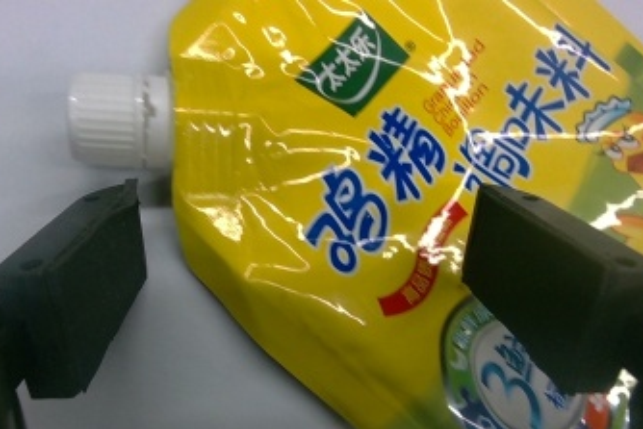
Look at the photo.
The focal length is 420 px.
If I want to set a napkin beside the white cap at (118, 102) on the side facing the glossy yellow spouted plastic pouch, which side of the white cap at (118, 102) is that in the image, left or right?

right

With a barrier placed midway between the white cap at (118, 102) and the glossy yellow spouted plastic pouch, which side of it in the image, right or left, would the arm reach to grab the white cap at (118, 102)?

left

